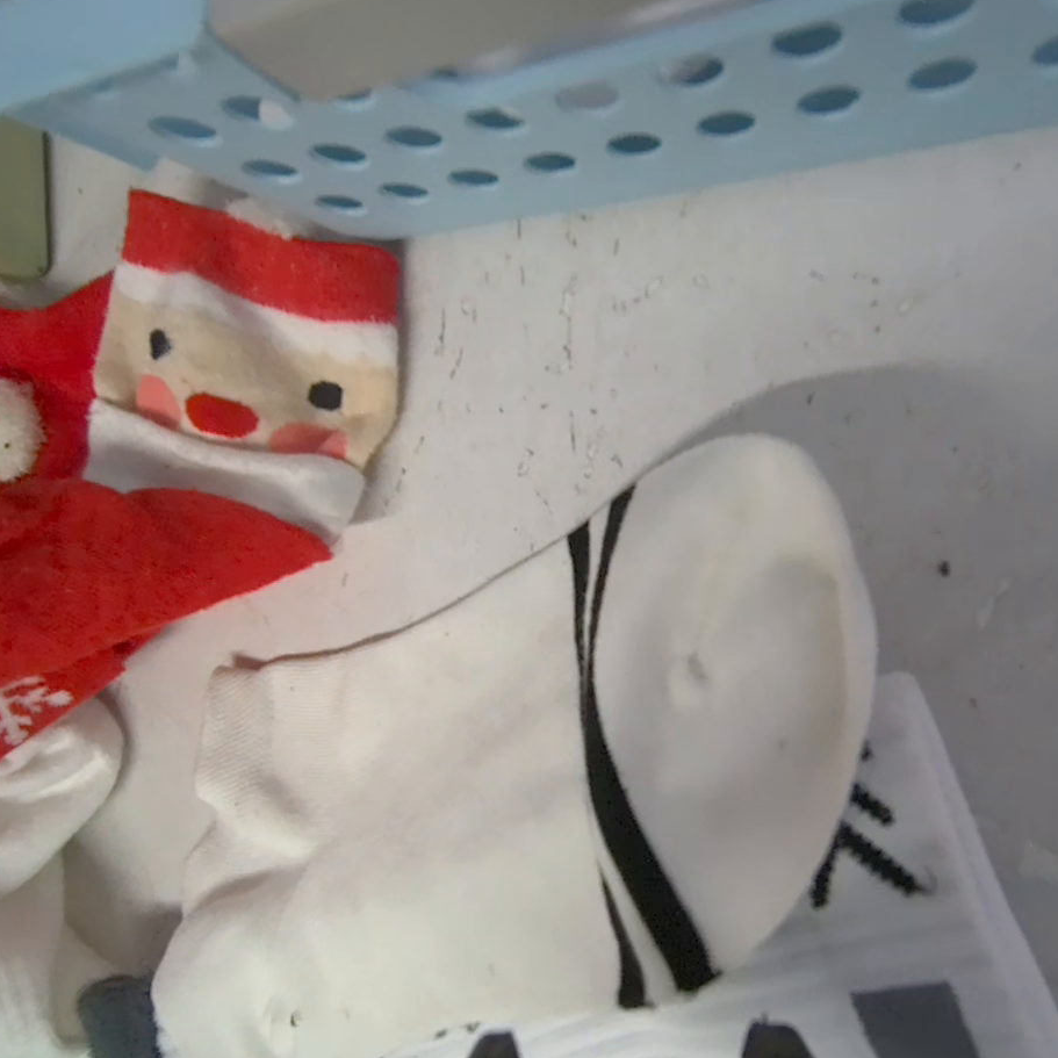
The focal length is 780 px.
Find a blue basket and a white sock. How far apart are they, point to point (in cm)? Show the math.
Blue basket: pixel (949, 44), depth ~ 9.6 cm
White sock: pixel (531, 799), depth ~ 14.0 cm
Gap across the image ~ 11.1 cm
Depth gap = 14.0 - 9.6 = 4.4 cm
Distance = sqrt(gap across the image**2 + depth gap**2) = sqrt(11.1**2 + 4.4**2) = 11.9 cm
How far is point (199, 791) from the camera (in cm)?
18.8
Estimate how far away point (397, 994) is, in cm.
15.7
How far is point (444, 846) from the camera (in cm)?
15.0
